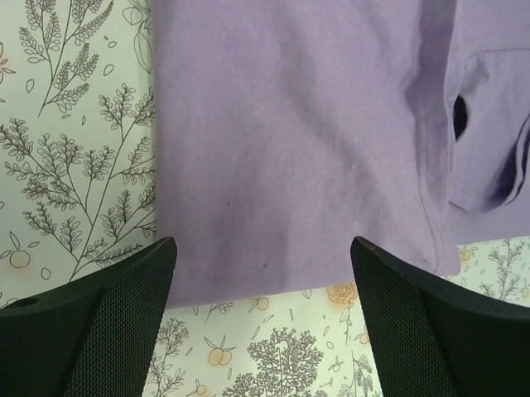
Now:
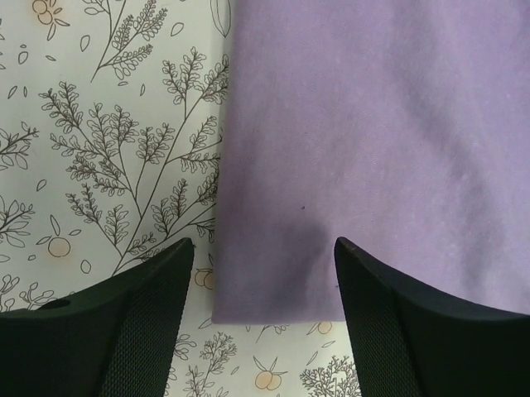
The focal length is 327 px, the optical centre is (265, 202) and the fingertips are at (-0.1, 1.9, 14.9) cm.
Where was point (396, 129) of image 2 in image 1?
[295, 134]
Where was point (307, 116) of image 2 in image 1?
[221, 129]
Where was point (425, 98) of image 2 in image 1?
[313, 108]
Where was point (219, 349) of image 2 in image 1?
[173, 333]
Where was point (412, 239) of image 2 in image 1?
[322, 221]
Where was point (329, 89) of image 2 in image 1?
[236, 108]
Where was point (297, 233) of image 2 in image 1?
[226, 225]
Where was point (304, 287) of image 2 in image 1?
[238, 269]
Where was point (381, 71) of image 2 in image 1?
[277, 91]
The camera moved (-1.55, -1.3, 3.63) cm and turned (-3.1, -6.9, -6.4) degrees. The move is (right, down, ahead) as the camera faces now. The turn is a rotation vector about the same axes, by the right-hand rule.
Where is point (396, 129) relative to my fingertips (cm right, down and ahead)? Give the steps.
Same point in image 1: (295, 134)
Lens distortion: small
Corrected for the turn = (295, 134) rotated by (3.1, 6.9, 6.4) degrees = (345, 120)
Parallax in x = 345 - 396 = -51 px
Pixels from centre = 345 - 265 = 80 px
Depth = (focal length · move right - pixels from centre · move ahead) / parallax = (327 · (-1.55) - 80 · 3.63) / (-51) = (-506.85 - 290.4) / (-51) = -797.25 / (-51) = 15.6 cm
Right of the camera = (x - centre x) · depth / focal length = (396 - 265) · 15.6 / 327 = 6.2 cm
Down from the camera = (y - centre y) · depth / focal length = (129 - 202) · 15.6 / 327 = -3.5 cm
From the fingertips = (right, down, depth) - fingertips = (6.2, -3.5, 15.6) - (-0.1, 1.9, 14.9) = (6.3, -5.4, 0.7) cm
Between the fingers? no
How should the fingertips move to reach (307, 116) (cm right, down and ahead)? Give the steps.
Same point in image 1: (221, 129)
Lens distortion: small
Corrected for the turn = (221, 129) rotated by (3.1, 6.9, 6.4) degrees = (270, 109)
Parallax in x = 270 - 307 = -37 px
Pixels from centre = 270 - 265 = 5 px
Depth = (focal length · move right - pixels from centre · move ahead) / parallax = (327 · (-1.55) - 5 · 3.63) / (-37) = (-506.85 - 18.15) / (-37) = -525 / (-37) = 14.2 cm
Right of the camera = (x - centre x) · depth / focal length = (307 - 265) · 14.2 / 327 = 1.8 cm
Down from the camera = (y - centre y) · depth / focal length = (116 - 202) · 14.2 / 327 = -3.7 cm
From the fingertips = (right, down, depth) - fingertips = (1.8, -3.7, 14.2) - (-0.1, 1.9, 14.9) = (1.9, -5.6, -0.7) cm
Between the fingers? no
